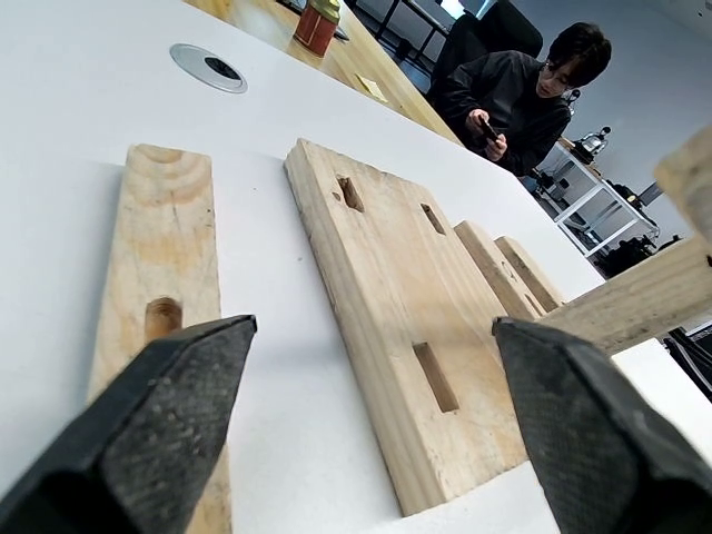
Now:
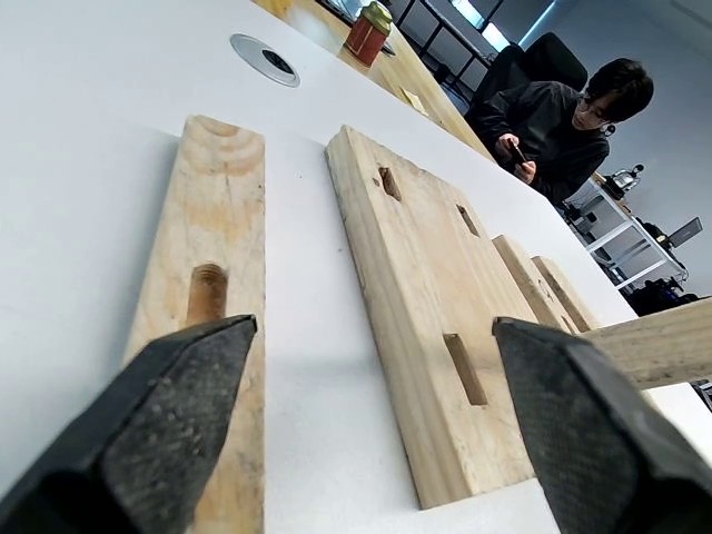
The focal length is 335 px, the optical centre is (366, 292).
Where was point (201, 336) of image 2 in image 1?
on the gripper
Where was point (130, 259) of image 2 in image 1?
[84, 301]
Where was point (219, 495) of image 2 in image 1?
hidden
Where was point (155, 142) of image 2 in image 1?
[97, 176]
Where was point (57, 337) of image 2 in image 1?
[21, 387]
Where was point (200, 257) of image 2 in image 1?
[153, 292]
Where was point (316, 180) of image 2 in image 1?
[271, 190]
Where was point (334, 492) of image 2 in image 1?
[305, 495]
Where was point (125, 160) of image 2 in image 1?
[68, 199]
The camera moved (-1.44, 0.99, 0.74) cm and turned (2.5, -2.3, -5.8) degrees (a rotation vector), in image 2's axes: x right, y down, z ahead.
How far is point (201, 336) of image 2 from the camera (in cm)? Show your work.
Match in image 1: it moves with the camera, so can't triangulate
Depth ~ 7.1 cm
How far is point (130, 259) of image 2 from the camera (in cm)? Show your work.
Match in image 1: (84, 301)
Lens distortion: small
Corrected for the turn = (84, 301) rotated by (-2.5, 2.3, 5.8) degrees = (106, 288)
Shift in y = 288 - 259 = 29 px
Pixels from centre = 288 - 292 = -4 px
Depth = (focal length * move down - pixels from centre * move ahead) / shift = (335 * 0.99 - (-4) * 0.74) / 29 = (331.65 - (-2.96)) / 29 = 334.61 / 29 = 11.5 cm
